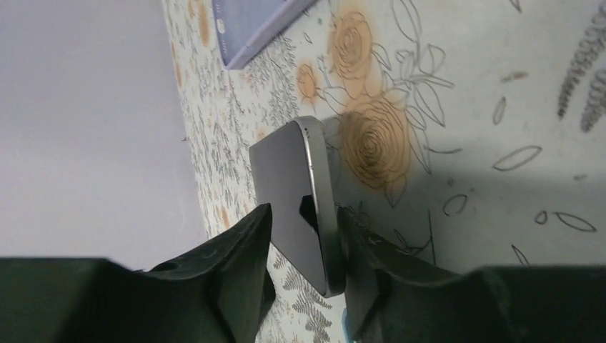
distance from camera to point <349, 234> (centimeters)? Answer in a sentence. Looking through the camera, point <349, 234> is about 11.1 cm away.
Give the 3D distance separating point <462, 257> and point <570, 146>. In centimeters, please. Answer in a sentence. Taking depth into account, point <462, 257> and point <570, 146> are 4.7 cm apart.
Please tell me the depth of point <462, 257> as seen from the camera. In centimeters, please. Answer in a sentence. Relative to the camera, point <462, 257> sits at a depth of 10.2 cm.
Where along the depth axis is point <570, 146>, counting from the camera (centimeters)? Answer in a sentence. The range from the camera to point <570, 146> is 7.1 cm.
how about point <73, 152>, is it farther than 30 cm from the camera yes
How much distance lies between point <73, 152> and point <562, 47>, point to point (centimeters)? Answer in a sentence. Going straight from point <73, 152> to point <562, 47> covers 58.1 cm.
